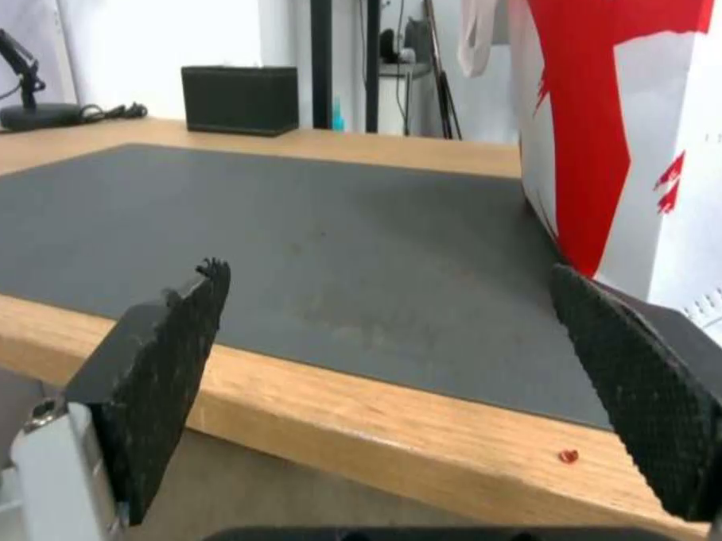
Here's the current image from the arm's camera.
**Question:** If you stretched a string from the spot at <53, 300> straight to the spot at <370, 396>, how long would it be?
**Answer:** approx. 23.5cm

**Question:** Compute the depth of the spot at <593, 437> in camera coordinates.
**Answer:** approx. 19.0cm

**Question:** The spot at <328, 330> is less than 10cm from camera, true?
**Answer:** nope

